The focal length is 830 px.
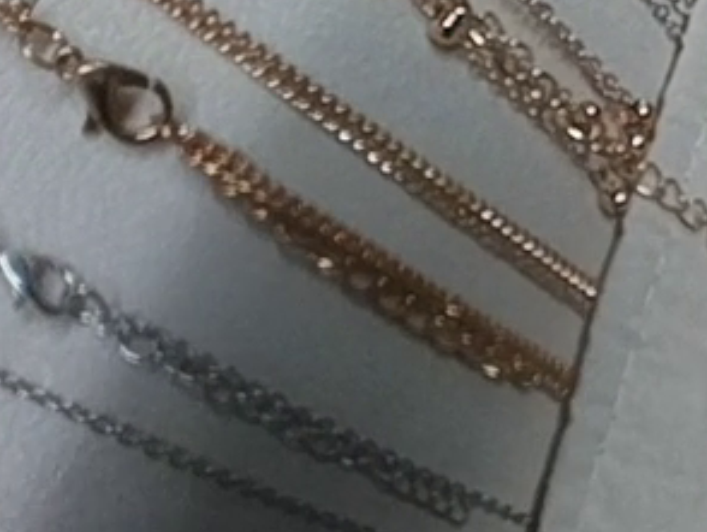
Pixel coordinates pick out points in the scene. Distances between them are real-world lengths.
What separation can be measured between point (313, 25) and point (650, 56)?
0.048m

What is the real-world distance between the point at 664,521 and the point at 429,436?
1.55 inches

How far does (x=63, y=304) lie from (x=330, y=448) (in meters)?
0.030

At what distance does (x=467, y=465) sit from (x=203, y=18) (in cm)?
5.5

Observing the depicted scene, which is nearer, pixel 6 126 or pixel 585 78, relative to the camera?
pixel 6 126

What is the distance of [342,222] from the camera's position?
0.080 m

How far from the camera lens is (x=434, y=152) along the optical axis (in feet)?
0.278

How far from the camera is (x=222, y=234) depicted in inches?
2.91

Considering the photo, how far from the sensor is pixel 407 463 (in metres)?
0.086

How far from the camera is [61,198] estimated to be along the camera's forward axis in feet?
0.218

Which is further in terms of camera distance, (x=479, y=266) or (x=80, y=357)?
(x=479, y=266)

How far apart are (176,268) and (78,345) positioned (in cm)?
1.1

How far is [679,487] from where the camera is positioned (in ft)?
0.335

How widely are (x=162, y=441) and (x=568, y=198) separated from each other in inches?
2.11

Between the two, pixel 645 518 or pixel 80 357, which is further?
pixel 645 518

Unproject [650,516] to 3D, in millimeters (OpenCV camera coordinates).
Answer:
(38, 33, 100)

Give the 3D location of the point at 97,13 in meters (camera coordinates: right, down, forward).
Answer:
(-0.022, -0.021, 0.067)

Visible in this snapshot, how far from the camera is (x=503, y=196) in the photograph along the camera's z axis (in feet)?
0.294

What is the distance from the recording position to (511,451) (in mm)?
92

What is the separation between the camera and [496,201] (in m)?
0.089

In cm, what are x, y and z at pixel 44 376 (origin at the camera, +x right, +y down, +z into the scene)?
(-2.6, 0.9, 6.6)
